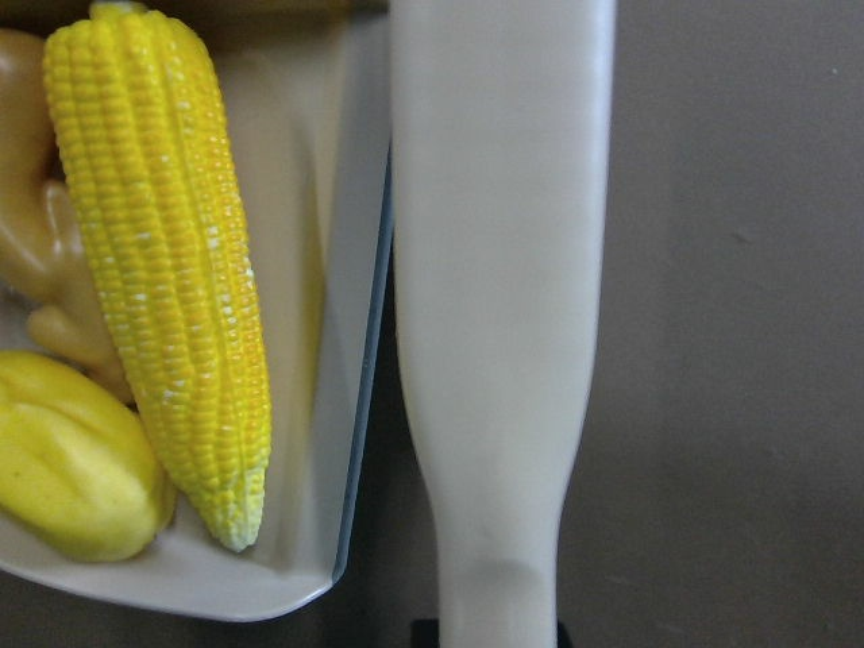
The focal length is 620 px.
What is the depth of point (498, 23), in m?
0.097
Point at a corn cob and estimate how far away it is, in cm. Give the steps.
Position in the image: (137, 107)
Opposite edges: (97, 292), (248, 258)
Size in the image = sqrt((248 - 97)^2 + (292 - 258)^2) = 155 px
True size: about 4.9 cm
Distance = focal length * true size / size in the image = 620 * 4.9 / 155 = 19.6 cm
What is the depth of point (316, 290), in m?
0.250
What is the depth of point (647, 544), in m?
0.274
